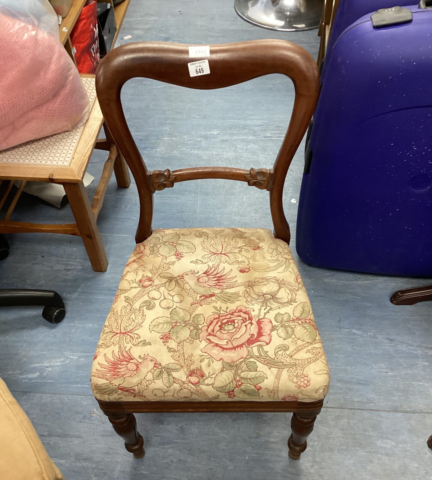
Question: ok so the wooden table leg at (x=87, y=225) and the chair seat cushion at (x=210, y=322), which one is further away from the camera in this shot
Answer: The wooden table leg

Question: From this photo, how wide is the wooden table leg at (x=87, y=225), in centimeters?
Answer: 4.7 cm

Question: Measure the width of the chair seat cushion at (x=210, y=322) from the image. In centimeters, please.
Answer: 43.1 cm

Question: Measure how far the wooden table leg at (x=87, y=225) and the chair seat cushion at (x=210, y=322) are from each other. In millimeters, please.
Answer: 596 mm

